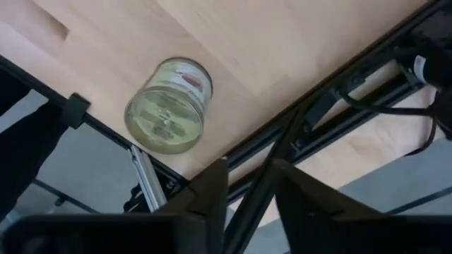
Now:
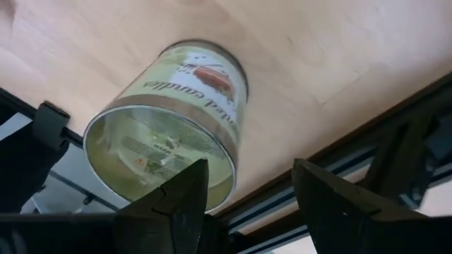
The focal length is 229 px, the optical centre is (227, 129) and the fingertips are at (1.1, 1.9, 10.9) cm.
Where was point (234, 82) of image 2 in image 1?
[202, 82]
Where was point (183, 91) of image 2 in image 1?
[178, 85]
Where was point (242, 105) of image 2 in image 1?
[207, 95]
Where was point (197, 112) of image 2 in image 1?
[184, 95]
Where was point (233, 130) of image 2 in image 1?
[201, 106]
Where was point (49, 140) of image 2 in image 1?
[71, 121]
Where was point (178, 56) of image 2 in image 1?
[173, 67]
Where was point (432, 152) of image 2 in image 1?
[307, 121]
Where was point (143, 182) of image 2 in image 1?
[149, 138]
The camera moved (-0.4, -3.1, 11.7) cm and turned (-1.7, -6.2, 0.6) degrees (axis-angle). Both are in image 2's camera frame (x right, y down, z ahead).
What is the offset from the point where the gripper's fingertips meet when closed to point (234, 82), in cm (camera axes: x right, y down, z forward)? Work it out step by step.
Same point in image 1: (202, 82)
Lens distortion: small
Corrected for the turn = (202, 82) rotated by (1.7, 6.2, -0.6) degrees = (226, 75)
Parallax in x = 226 - 234 = -8 px, too small to triangulate
Depth by eye ≈ 14.6 cm
Right of the camera = (x - centre x) · depth / focal length = (234 - 227) · 14.6 / 229 = 0.4 cm
Down from the camera = (y - centre y) · depth / focal length = (82 - 129) · 14.6 / 229 = -3.0 cm
Offset = (right, down, depth) - fingertips = (0.4, -3.0, 14.6) - (1.1, 1.9, 10.9) = (-0.7, -4.9, 3.7) cm
Between the fingers? no
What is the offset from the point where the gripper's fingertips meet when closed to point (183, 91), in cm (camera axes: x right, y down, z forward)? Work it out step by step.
Same point in image 1: (178, 85)
Lens distortion: small, but the parallax is too slight for a reliable depth
Depth by eye ≈ 10.7 cm
Right of the camera = (x - centre x) · depth / focal length = (183 - 227) · 10.7 / 229 = -2.1 cm
Down from the camera = (y - centre y) · depth / focal length = (91 - 129) · 10.7 / 229 = -1.8 cm
Offset = (right, down, depth) - fingertips = (-2.1, -1.8, 10.7) - (1.1, 1.9, 10.9) = (-3.2, -3.7, -0.2) cm
Between the fingers? no
